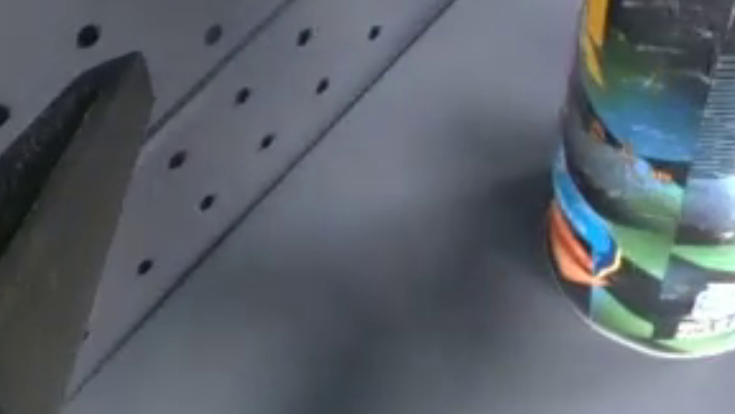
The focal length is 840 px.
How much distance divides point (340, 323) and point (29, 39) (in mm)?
112

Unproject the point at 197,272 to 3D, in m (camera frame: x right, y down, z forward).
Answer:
(-0.049, 0.019, 0.256)

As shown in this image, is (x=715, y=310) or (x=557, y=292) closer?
(x=715, y=310)

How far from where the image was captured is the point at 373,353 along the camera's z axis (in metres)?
0.233

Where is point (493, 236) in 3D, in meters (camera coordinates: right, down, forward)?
(0.037, 0.008, 0.244)

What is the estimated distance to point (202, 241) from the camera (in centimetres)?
25.0

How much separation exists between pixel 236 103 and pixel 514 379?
0.104 metres

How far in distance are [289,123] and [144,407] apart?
0.291 ft

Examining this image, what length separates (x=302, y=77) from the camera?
24.7cm

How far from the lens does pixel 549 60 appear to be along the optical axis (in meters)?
0.271

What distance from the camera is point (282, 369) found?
0.236 meters

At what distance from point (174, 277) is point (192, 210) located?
0.073 ft

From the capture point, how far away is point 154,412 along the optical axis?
0.237m

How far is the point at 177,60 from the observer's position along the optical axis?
0.206m

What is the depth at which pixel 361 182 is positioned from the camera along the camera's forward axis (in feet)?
0.856

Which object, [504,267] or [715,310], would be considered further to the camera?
[504,267]

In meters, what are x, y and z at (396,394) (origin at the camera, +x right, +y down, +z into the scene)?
(0.009, 0.049, 0.227)

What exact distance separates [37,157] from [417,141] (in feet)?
0.566

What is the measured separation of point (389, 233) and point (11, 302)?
0.170 metres

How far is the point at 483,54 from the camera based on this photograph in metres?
0.276
